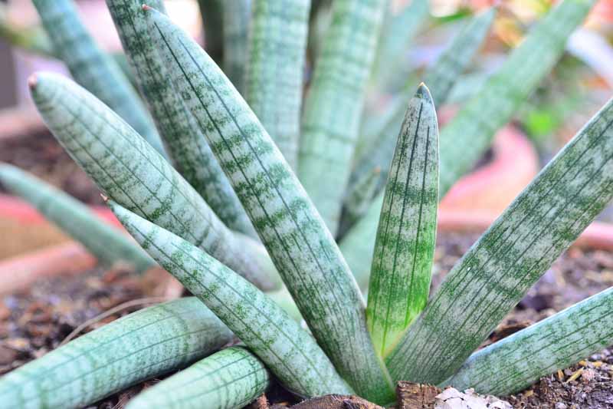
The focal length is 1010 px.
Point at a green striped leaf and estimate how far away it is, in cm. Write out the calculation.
Pixel: (279, 212)
Opposite edges: (153, 10), (386, 400)
Size in the image = √((386 - 153)² + (400 - 10)²) = 454 px
True size ≈ 17.8 cm
Distance from the camera = focal length · true size / size in the image = 1010 · 17.8 / 454 = 39.6 cm
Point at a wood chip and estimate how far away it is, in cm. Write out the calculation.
Pixel: (336, 403)
Opposite edges: (292, 406), (383, 408)
Size in the image = √((383 - 292)² + (408 - 406)²) = 91 px
True size ≈ 3.6 cm
Distance from the camera = focal length · true size / size in the image = 1010 · 3.6 / 91 = 40.0 cm
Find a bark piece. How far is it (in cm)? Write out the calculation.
Pixel: (416, 395)
Opposite edges: (396, 394), (437, 394)
Size in the image = 437 - 396 = 41 px
True size ≈ 1.7 cm
Distance from the camera = focal length · true size / size in the image = 1010 · 1.7 / 41 = 41.9 cm
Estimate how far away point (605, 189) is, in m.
0.371
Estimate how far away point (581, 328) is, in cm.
40.6
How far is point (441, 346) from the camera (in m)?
0.413
